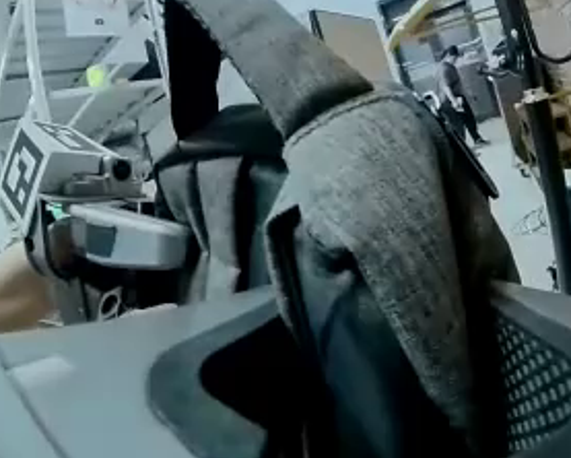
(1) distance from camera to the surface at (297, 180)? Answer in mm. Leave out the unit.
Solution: 94
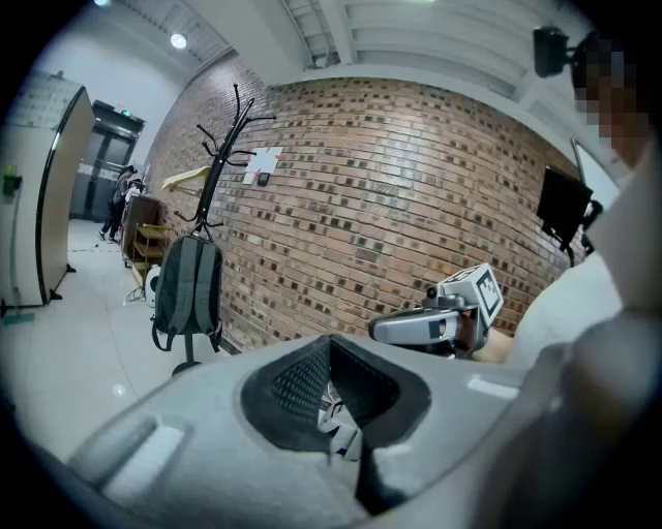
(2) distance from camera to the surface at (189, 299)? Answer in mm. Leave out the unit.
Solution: 510
